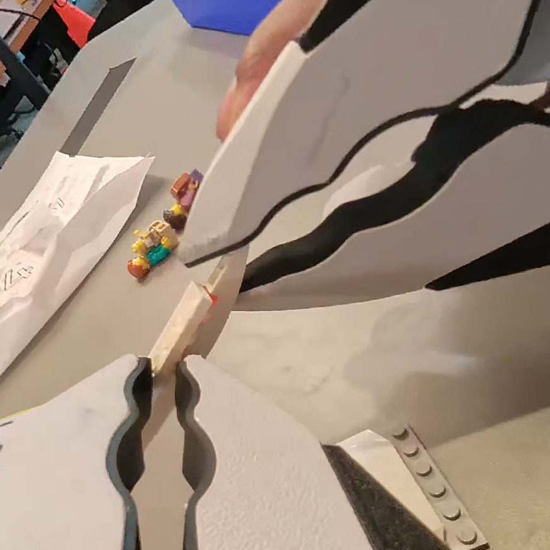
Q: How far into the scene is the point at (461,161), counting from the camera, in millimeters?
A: Approximately 134mm
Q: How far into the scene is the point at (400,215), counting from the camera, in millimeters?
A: Approximately 139mm
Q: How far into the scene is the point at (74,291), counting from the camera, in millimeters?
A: Approximately 353mm
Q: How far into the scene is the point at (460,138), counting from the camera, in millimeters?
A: Approximately 139mm
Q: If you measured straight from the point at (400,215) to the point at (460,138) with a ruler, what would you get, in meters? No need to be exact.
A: Approximately 0.02m
